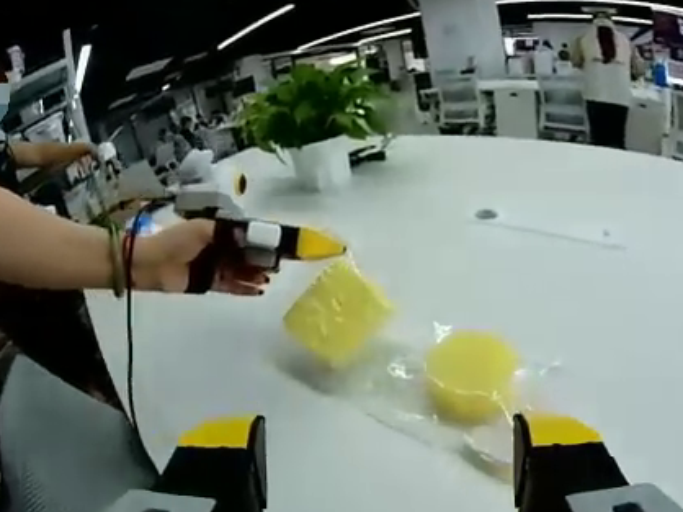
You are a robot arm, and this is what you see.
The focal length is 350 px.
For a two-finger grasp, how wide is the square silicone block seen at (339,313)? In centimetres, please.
9.1 cm.
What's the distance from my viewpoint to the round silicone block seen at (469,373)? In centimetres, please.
26.8 cm.
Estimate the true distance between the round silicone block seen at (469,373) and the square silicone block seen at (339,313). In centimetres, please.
14.0 cm.
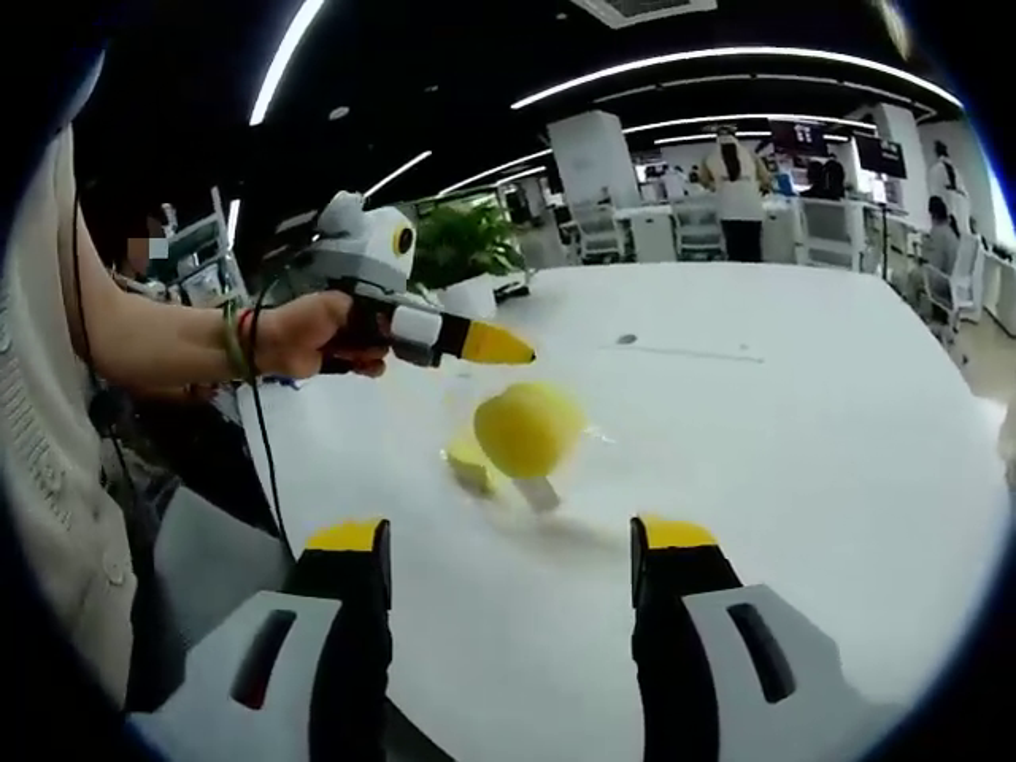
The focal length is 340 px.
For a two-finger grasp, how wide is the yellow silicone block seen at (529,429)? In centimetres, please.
8.0 cm.
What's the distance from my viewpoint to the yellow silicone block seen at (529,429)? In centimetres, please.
24.3 cm.
